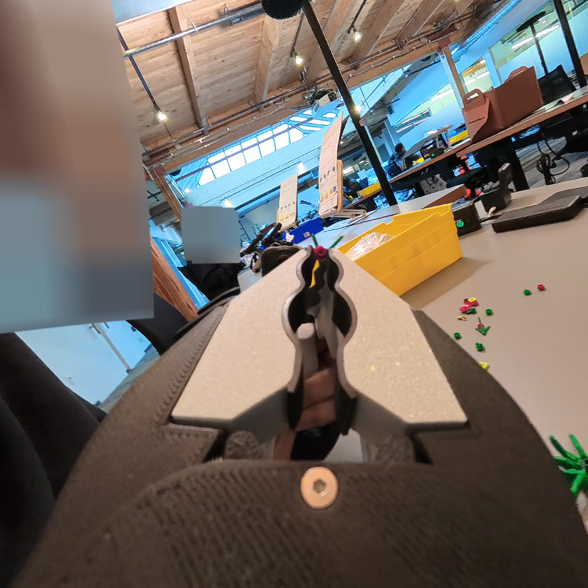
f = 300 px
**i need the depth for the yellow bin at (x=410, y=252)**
Depth: 0.51 meters.

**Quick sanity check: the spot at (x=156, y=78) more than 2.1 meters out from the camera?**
yes

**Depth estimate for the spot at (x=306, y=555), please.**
Approximately 0.04 meters.

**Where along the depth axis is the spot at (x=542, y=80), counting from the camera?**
2.87 meters or so.

